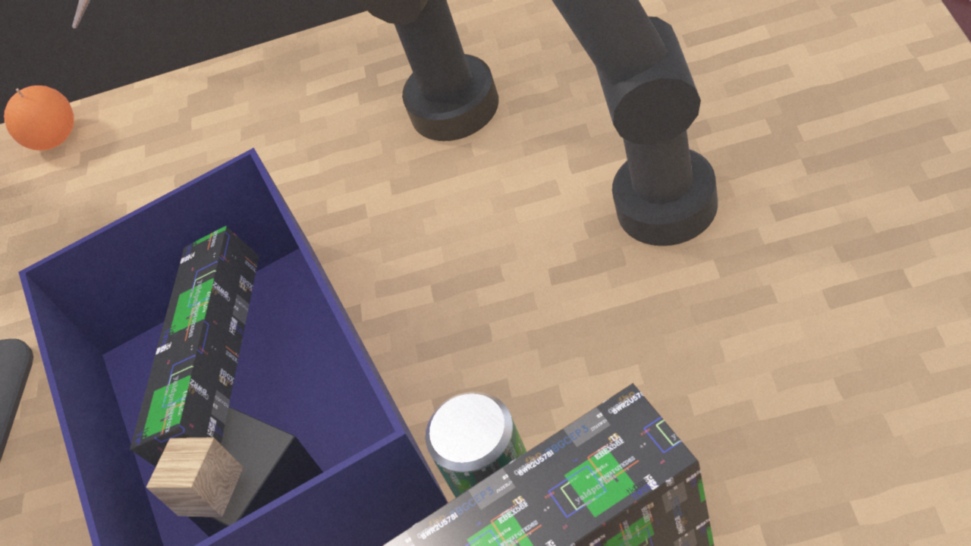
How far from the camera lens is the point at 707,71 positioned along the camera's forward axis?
966 millimetres

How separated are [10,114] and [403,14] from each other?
0.44 metres

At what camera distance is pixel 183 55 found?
4.583ft

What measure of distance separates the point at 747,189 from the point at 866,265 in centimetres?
11.5

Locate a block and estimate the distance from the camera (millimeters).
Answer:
[195, 477], 692 millimeters

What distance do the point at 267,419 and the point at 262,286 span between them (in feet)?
0.43

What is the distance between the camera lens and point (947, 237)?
810 millimetres

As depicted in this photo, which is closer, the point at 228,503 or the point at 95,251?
the point at 228,503

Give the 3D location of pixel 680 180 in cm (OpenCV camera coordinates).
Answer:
(14.6, -6.9, 83.1)

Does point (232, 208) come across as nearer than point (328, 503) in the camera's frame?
No

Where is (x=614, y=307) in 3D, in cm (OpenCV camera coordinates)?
(9.8, 2.6, 84.2)

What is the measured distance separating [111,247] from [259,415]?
0.17 meters

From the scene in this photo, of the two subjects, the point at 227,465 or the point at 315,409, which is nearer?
the point at 227,465

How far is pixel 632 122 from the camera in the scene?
76.0 cm

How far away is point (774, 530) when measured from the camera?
2.336 ft

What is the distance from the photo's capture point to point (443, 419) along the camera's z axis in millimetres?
660

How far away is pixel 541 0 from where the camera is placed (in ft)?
3.52

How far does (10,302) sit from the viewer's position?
1.00m
